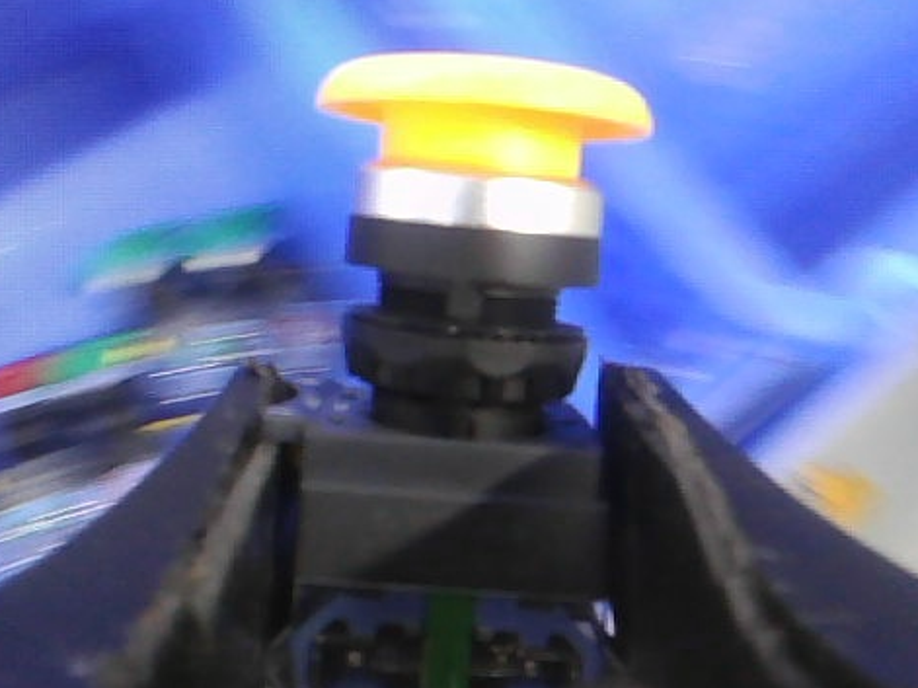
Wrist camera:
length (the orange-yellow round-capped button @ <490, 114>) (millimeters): 36
